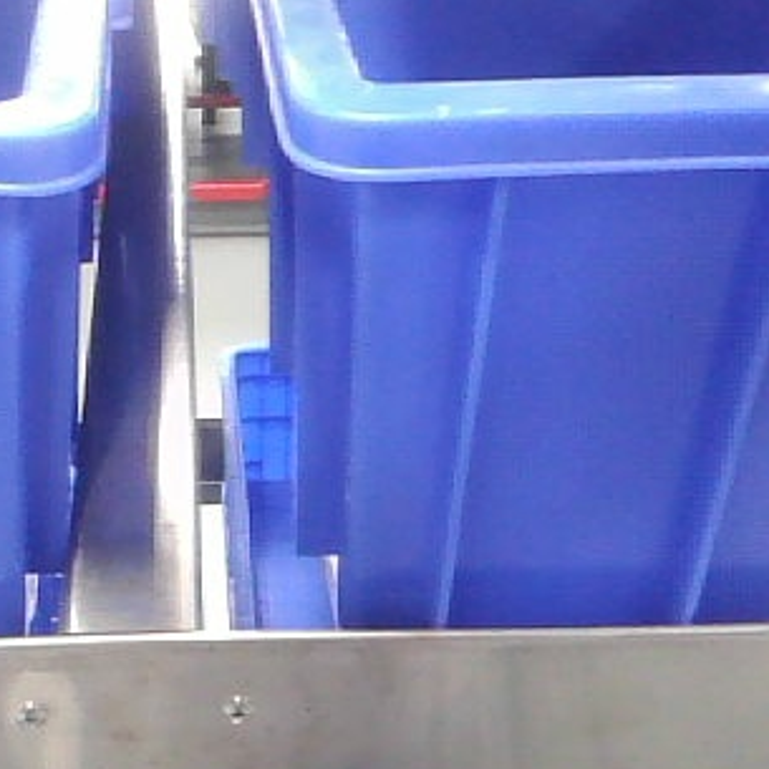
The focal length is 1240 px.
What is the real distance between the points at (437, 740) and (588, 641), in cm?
5.1
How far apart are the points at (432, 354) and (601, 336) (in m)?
0.041
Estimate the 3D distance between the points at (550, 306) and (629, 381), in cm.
3.2
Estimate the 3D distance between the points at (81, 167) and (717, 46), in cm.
58.0
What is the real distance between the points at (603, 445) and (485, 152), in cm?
9.9
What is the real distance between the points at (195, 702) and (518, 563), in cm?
9.7
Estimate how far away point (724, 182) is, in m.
0.279
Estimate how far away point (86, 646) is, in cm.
33.4
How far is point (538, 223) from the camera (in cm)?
28.0
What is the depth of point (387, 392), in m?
0.304
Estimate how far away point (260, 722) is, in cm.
34.8
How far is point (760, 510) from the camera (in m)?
0.330
